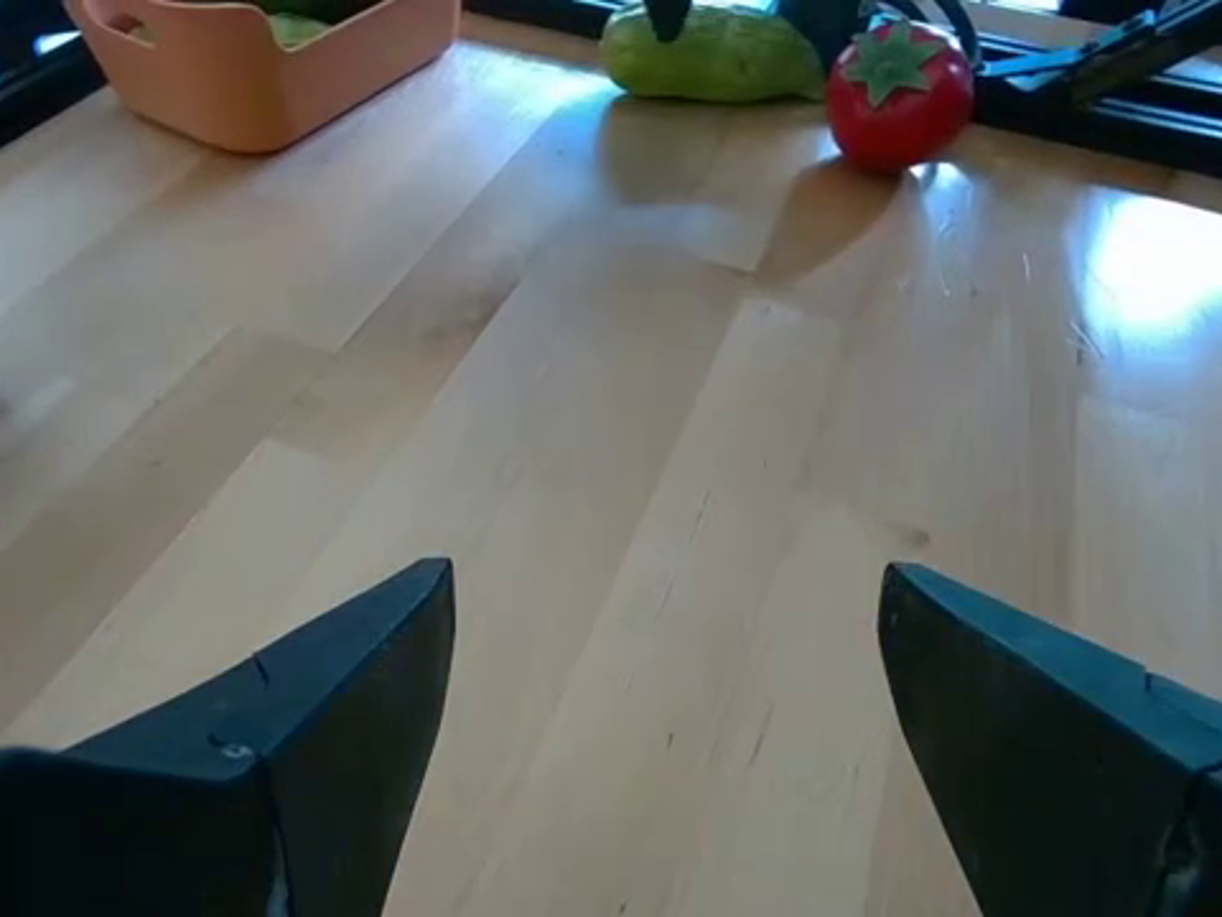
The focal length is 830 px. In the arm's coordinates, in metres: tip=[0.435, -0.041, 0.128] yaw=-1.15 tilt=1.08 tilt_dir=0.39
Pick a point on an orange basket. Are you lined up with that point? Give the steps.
Orange basket: pixel (271, 59)
Going straight down, the gripper lands at: (592, 901)
Error right in the image ≈ -0.152 m
Error up in the image ≈ 0.344 m
Image right, in the arm's axes = (cos(yaw), sin(yaw)) = (cos(-1.15), sin(-1.15)) = (0.408, -0.913)
Image up, in the arm's axes = (-sin(yaw), cos(yaw)) = (0.913, 0.408)
Move = error right · image right + error up · image up = -0.152 · (0.408, -0.913) + 0.344 · (0.913, 0.408) = (0.252, 0.279) m
New position = tip + move = (0.435, -0.041) + (0.252, 0.279) = (0.687, 0.238) m
Length of the move = √(0.252² + 0.279²) = 0.376 m
Lined up (within 0.02 m)? 0.376 ≥ 0.02, so no
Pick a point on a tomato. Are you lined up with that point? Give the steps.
Tomato: pixel (897, 90)
Going straight down, the gripper lands at: (592, 901)
Error right in the image ≈ 0.149 m
Error up in the image ≈ 0.342 m
Image right, in the arm's axes = (cos(yaw), sin(yaw)) = (cos(-1.15), sin(-1.15)) = (0.408, -0.913)
Image up, in the arm's axes = (-sin(yaw), cos(yaw)) = (0.913, 0.408)
Move = error right · image right + error up · image up = 0.149 · (0.408, -0.913) + 0.342 · (0.913, 0.408) = (0.373, 0.003) m
New position = tip + move = (0.435, -0.041) + (0.373, 0.003) = (0.808, -0.038) m
Length of the move = √(0.373² + 0.003²) = 0.373 m
Lined up (within 0.02 m)? 0.373 ≥ 0.02, so no
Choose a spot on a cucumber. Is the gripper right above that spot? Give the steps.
Cucumber: pixel (714, 54)
Going straight down, the gripper lands at: (592, 901)
Error right in the image ≈ 0.070 m
Error up in the image ≈ 0.417 m
Image right, in the arm's axes = (cos(yaw), sin(yaw)) = (cos(-1.15), sin(-1.15)) = (0.408, -0.913)
Image up, in the arm's axes = (-sin(yaw), cos(yaw)) = (0.913, 0.408)
Move = error right · image right + error up · image up = 0.070 · (0.408, -0.913) + 0.417 · (0.913, 0.408) = (0.409, 0.106) m
New position = tip + move = (0.435, -0.041) + (0.409, 0.106) = (0.844, 0.065) m
Length of the move = √(0.409² + 0.106²) = 0.423 m
Lined up (within 0.02 m)? 0.423 ≥ 0.02, so no
